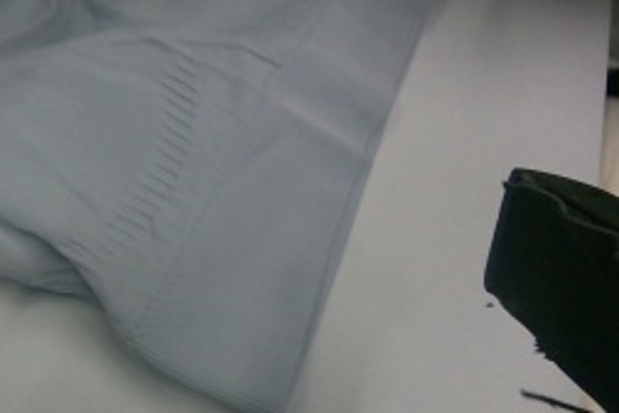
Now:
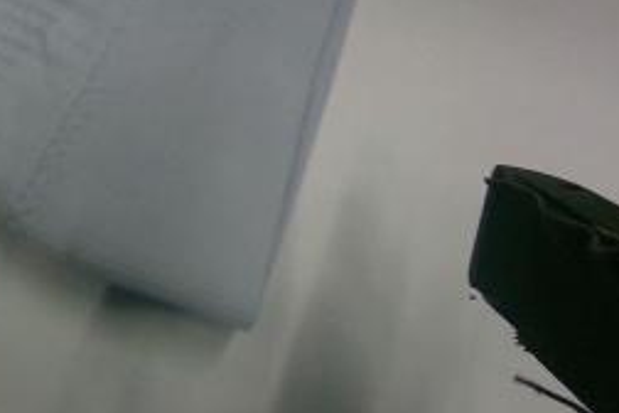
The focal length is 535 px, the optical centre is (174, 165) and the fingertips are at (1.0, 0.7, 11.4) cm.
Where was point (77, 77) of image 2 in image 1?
[172, 249]
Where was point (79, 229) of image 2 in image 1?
[171, 350]
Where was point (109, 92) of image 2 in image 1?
[192, 260]
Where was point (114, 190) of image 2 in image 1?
[194, 325]
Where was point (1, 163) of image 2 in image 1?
[124, 303]
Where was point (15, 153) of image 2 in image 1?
[134, 297]
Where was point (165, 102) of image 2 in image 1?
[228, 267]
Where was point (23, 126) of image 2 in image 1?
[139, 280]
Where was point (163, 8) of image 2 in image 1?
[229, 204]
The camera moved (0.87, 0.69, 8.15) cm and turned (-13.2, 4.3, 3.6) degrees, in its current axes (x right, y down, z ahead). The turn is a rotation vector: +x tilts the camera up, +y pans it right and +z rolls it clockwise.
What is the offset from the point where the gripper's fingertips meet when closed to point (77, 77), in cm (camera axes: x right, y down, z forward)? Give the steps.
Same point in image 1: (172, 249)
Lens distortion: small
With the camera's turn undone = (172, 249) rotated by (13.2, -4.3, -3.6) degrees = (133, 126)
Parallax in x = 133 − 77 = 56 px
Pixels from centre = 133 − 174 = -41 px
Depth = (focal length × move right − pixels from centre × move ahead) / parallax = (535 × 0.87 − (-41) × 8.15) / 56 = (465.45 − (-334.15)) / 56 = 799.6 / 56 = 14.3 cm
Right of the camera = (x − centre x) × depth / focal length = (77 − 174) × 14.3 / 535 = -2.6 cm
Down from the camera = (y − centre y) × depth / focal length = (77 − 165) × 14.3 / 535 = -2.4 cm
Offset = (right, down, depth) − fingertips = (-2.6, -2.4, 14.3) − (1.0, 0.7, 11.4) = (-3.6, -3.1, 2.9) cm
Between the fingers? no
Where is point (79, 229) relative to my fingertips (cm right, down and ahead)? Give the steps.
Same point in image 1: (171, 350)
Lens distortion: small
With the camera's turn undone = (171, 350) rotated by (13.2, -4.3, -3.6) degrees = (139, 221)
Parallax in x = 139 − 79 = 60 px
Pixels from centre = 139 − 174 = -35 px
Depth = (focal length × move right − pixels from centre × move ahead) / parallax = (535 × 0.87 − (-35) × 8.15) / 60 = (465.45 − (-285.25)) / 60 = 750.7 / 60 = 12.5 cm
Right of the camera = (x − centre x) × depth / focal length = (79 − 174) × 12.5 / 535 = -2.2 cm
Down from the camera = (y − centre y) × depth / focal length = (229 − 165) × 12.5 / 535 = 1.5 cm
Offset = (right, down, depth) − fingertips = (-2.2, 1.5, 12.5) − (1.0, 0.7, 11.4) = (-3.2, 0.8, 1.1) cm
Between the fingers? maybe
